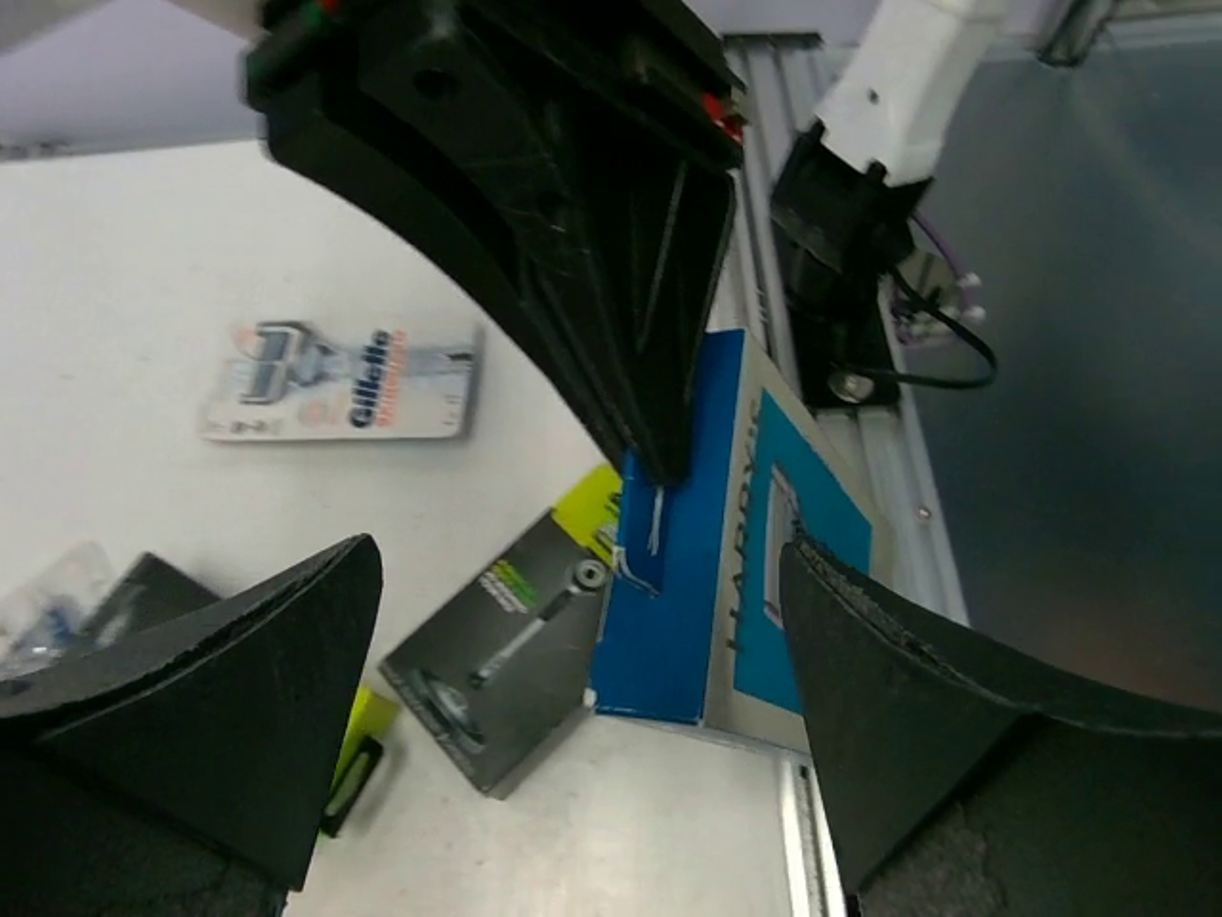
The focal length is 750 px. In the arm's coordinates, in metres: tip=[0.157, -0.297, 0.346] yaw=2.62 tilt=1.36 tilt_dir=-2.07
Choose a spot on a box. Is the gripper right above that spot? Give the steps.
Box: pixel (690, 658)
Going straight down, the gripper lands at: (607, 628)
Offset right in the picture ~ 0.021 m
Offset up in the picture ~ -0.010 m
Picture right, in the arm's axes = (cos(yaw), sin(yaw)) = (cos(2.62), sin(2.62)) = (-0.867, 0.498)
Picture up, in the arm's axes = (-sin(yaw), cos(yaw)) = (-0.498, -0.867)
Move = offset right * picture right + offset up * picture up = 0.021 * (-0.867, 0.498) + (-0.010) * (-0.498, -0.867) = (-0.013, 0.019) m
New position = tip + move = (0.157, -0.297) + (-0.013, 0.019) = (0.144, -0.278) m
Distance to move = sqrt((-0.013)**2 + 0.019**2) = 0.023 m
Lined up (within 0.02 m)? 0.023 >= 0.02, so no
